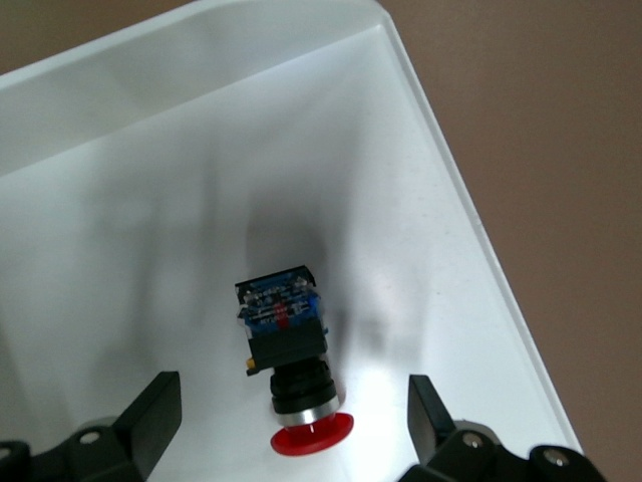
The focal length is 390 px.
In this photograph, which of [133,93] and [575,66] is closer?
[133,93]

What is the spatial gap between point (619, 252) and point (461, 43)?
0.144 metres

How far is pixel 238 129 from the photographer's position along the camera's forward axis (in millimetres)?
208

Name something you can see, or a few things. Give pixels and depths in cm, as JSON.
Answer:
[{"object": "button", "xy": [293, 362], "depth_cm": 16.8}]

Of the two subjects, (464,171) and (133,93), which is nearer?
(133,93)

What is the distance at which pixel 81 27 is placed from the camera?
211 millimetres

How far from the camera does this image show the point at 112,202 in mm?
206

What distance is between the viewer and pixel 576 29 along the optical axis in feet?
0.709

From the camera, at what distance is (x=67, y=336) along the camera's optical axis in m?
0.203

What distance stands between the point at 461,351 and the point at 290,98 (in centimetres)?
16.1

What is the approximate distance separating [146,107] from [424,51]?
0.501 feet

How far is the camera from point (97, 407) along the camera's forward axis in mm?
200

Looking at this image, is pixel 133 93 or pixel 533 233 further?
pixel 533 233

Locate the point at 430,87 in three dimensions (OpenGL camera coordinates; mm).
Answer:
(59, 85, -214)

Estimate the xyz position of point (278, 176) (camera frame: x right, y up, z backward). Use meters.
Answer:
(-0.024, 0.035, -0.206)

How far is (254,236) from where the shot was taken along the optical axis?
20.5 centimetres

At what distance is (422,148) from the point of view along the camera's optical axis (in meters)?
0.207

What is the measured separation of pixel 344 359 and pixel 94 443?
122mm
